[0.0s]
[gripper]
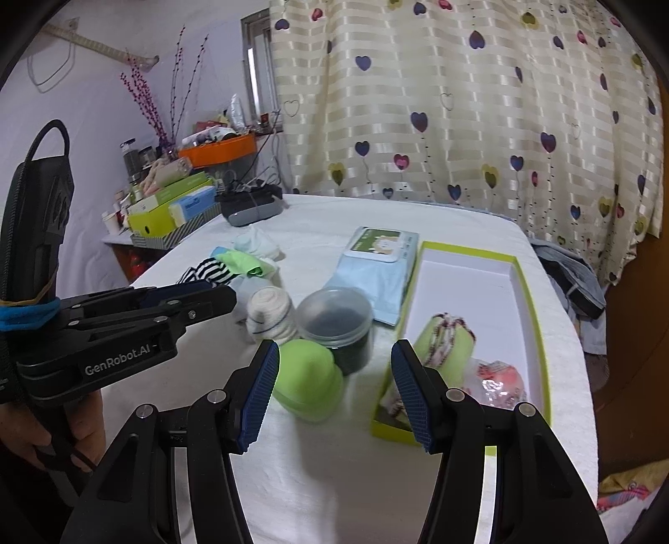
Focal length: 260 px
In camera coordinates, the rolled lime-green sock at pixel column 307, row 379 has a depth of 6.9 inches.
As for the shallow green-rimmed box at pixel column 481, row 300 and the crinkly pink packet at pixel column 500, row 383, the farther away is the shallow green-rimmed box.
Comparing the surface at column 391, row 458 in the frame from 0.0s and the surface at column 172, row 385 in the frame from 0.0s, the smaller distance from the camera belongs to the surface at column 391, row 458 in the frame from 0.0s.
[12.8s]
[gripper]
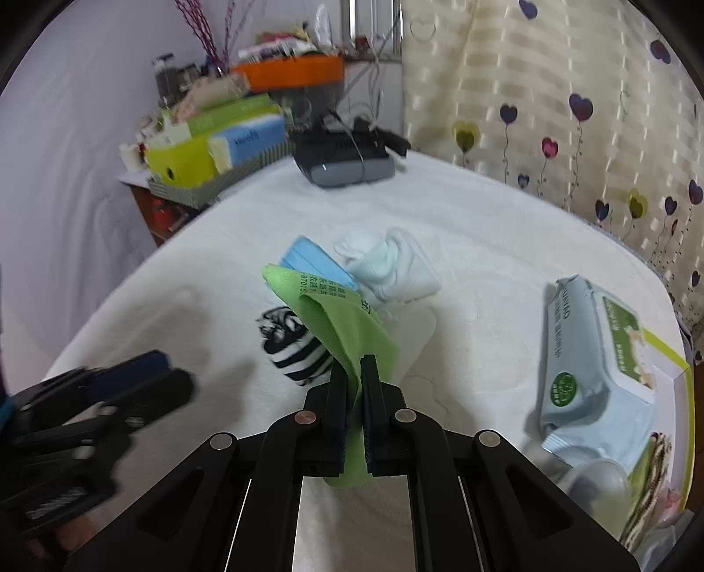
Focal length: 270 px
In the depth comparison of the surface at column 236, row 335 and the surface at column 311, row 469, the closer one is the surface at column 311, row 469.
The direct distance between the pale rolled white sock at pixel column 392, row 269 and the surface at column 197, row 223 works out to 11.0 inches.
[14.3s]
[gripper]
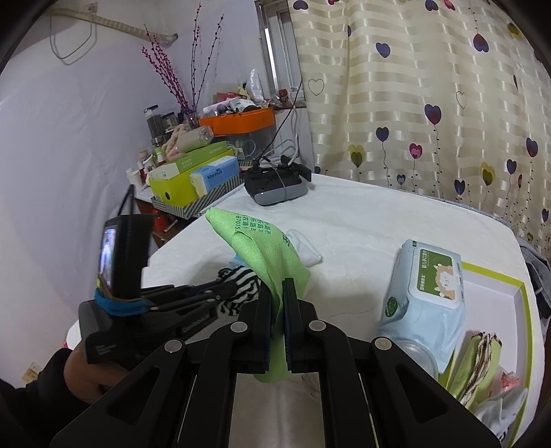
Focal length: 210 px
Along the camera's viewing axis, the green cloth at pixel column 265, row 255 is 4.7 inches out.
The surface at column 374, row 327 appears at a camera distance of 8.5 inches.
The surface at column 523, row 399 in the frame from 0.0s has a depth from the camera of 6.3 inches.
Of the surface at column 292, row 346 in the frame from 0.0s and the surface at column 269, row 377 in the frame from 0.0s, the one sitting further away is the surface at column 292, row 346 in the frame from 0.0s.
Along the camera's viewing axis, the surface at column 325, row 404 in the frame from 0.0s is 7.2 inches out.
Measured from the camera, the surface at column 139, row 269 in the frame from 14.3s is 4.9 inches away.
